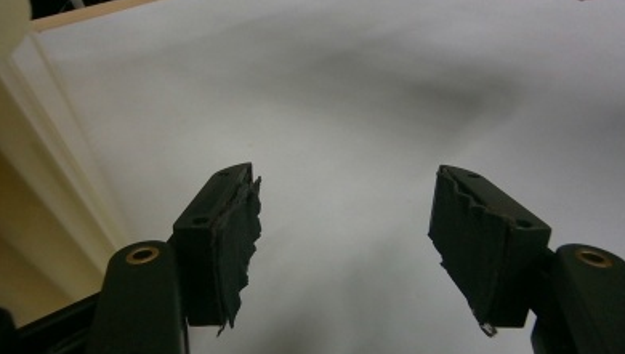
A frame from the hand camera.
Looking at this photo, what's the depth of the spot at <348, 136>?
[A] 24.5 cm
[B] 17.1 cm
A
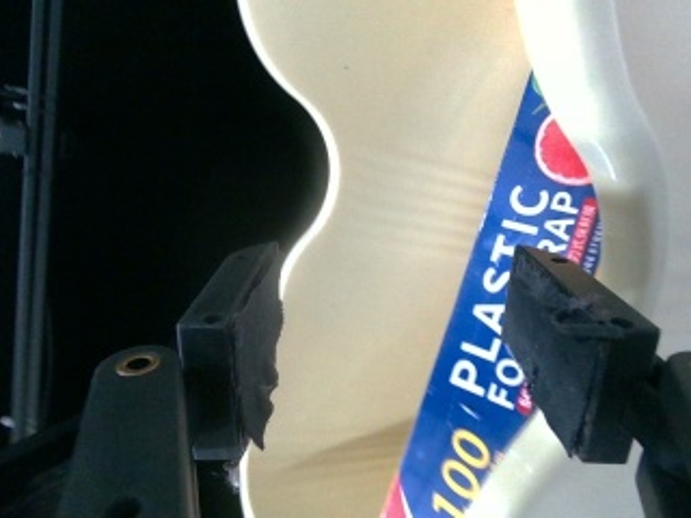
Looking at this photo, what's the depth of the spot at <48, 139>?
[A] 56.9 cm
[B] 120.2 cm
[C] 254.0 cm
A
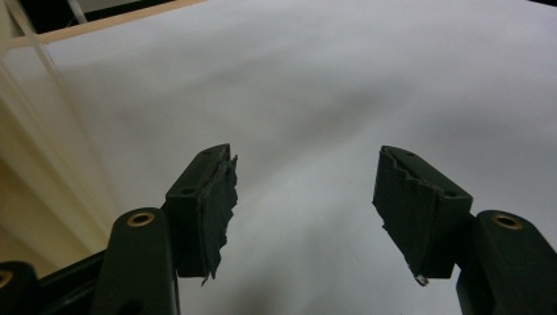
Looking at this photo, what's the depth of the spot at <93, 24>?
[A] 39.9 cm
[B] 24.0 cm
A
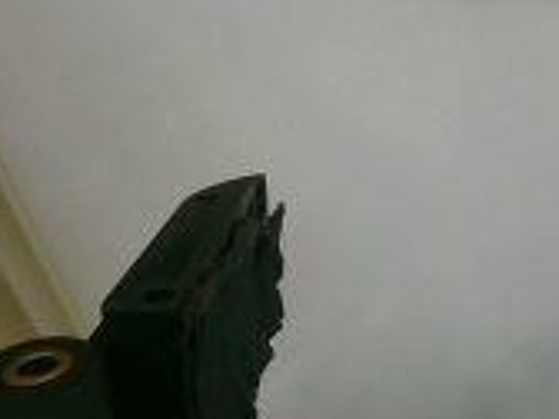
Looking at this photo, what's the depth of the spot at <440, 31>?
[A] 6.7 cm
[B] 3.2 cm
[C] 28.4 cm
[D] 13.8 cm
C
